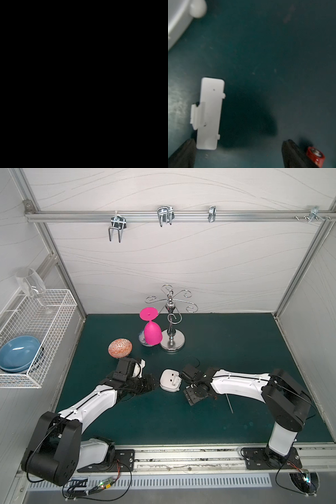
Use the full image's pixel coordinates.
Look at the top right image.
Q: Vertical offset of the battery near (316, 156) w.r.t. gripper axis, gripper frame. Answer in mm. A rough figure will do.
A: Estimate: 15 mm down.
Q: Let me know the depth of the battery near (316, 156). Answer in mm. A rough figure will do.
A: The camera is 104 mm from the battery near (316, 156).
Q: The battery near (316, 156) right of the gripper? (Y/N)
A: Y
